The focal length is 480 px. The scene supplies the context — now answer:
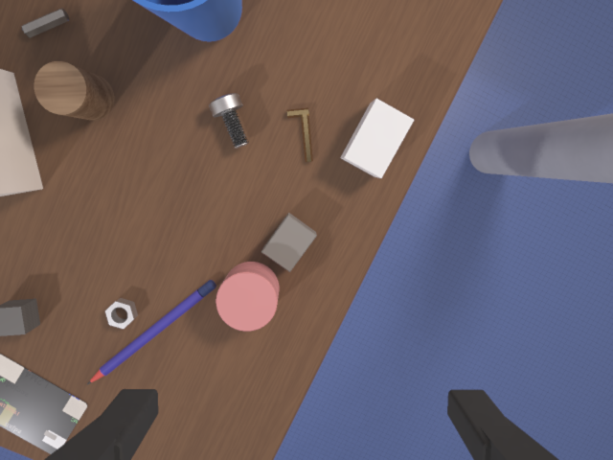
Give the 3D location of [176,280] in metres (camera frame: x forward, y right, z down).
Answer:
(0.375, -0.101, 0.039)

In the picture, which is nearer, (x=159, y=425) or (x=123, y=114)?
(x=123, y=114)

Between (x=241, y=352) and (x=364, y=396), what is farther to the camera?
(x=364, y=396)

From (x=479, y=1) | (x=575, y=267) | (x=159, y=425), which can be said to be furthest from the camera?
(x=575, y=267)

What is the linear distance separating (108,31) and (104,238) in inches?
5.95

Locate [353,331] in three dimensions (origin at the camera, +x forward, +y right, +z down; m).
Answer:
(1.092, 0.107, 0.229)

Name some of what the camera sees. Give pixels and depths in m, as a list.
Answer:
- hex key (305,130): 0.354 m
- block (289,242): 0.353 m
- nut (116,318): 0.373 m
- pen (154,330): 0.372 m
- bolt (230,117): 0.342 m
- cylinder (248,296): 0.339 m

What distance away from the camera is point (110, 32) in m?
0.35

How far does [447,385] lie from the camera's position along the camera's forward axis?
1.11m

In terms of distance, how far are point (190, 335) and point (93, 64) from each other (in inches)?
8.47

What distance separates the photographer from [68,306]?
1.235 ft

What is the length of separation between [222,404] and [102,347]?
4.15 inches

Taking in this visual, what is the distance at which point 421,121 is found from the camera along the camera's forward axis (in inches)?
14.17

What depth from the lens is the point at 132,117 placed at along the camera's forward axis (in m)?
0.36

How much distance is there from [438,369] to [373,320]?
192 millimetres

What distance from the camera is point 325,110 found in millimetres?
358

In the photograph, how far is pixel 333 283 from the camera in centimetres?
37.7

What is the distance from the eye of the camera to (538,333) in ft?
3.61
